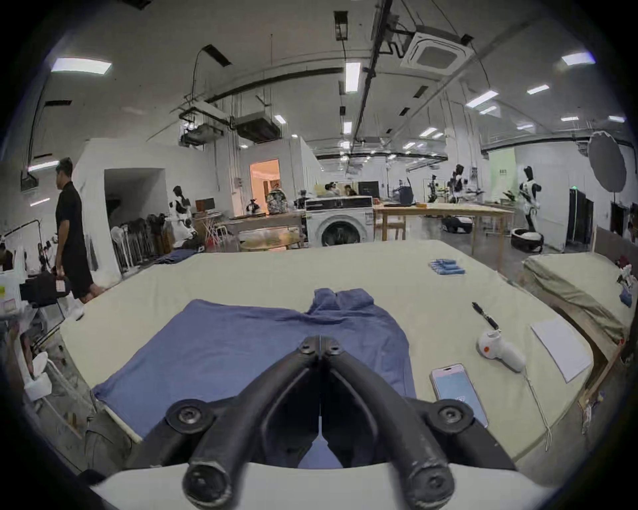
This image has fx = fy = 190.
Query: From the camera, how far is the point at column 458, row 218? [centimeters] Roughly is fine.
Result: About 346 cm
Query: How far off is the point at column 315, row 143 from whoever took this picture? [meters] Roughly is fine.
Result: About 8.49 m
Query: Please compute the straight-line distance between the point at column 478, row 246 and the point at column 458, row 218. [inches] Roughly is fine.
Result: About 45 in
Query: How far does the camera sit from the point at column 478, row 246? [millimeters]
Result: About 2573 mm
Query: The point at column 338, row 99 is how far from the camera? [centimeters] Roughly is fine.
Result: About 642 cm
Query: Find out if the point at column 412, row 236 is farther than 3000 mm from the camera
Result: Yes
